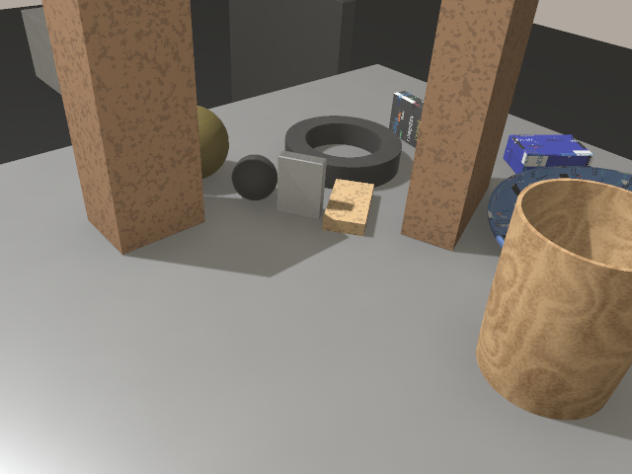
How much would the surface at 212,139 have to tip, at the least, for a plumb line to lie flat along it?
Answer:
25 deg.
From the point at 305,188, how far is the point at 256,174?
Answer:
4 centimetres.
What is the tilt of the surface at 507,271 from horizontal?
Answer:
89 deg.
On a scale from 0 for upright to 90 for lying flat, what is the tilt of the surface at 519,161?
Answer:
0 deg.
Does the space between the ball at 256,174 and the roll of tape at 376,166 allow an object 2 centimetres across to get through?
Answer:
Yes.
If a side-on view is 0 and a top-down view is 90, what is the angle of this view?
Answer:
35 deg.
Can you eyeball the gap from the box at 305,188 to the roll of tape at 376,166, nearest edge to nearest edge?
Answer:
4 centimetres.
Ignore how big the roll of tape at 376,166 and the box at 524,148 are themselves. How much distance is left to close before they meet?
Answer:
12 centimetres.
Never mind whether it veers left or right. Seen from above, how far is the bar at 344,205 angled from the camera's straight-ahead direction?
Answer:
9 deg.
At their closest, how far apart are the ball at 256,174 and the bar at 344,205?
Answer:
5 centimetres.
